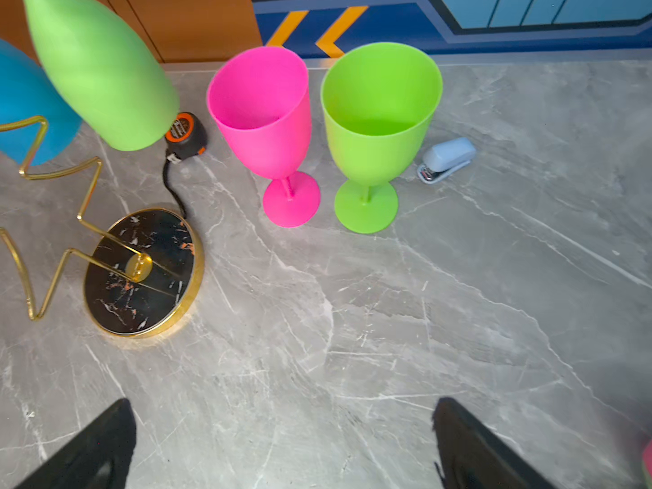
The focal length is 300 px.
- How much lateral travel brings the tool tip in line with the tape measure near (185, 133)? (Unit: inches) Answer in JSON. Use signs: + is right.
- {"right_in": -5.6}
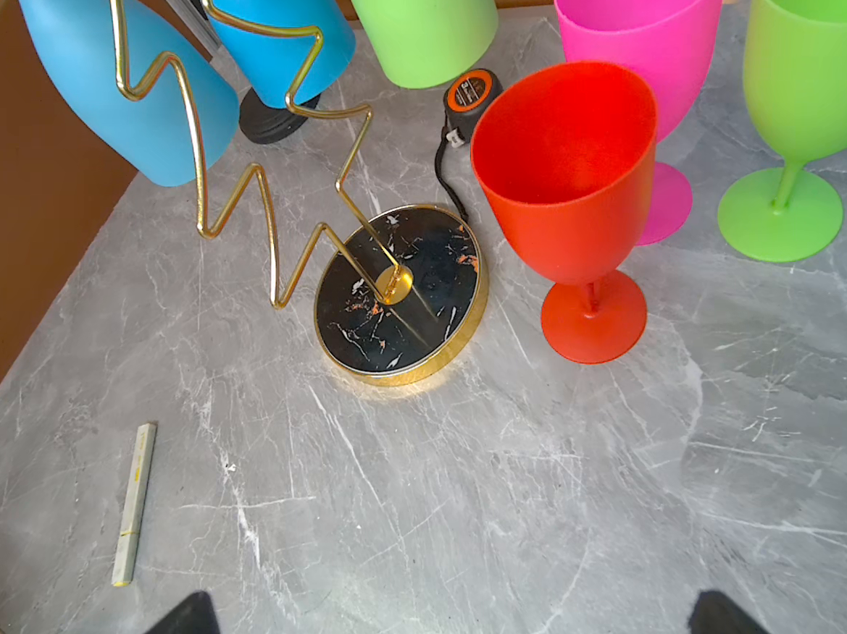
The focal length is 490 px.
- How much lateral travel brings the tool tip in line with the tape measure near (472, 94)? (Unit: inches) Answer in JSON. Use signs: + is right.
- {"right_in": 0.4}
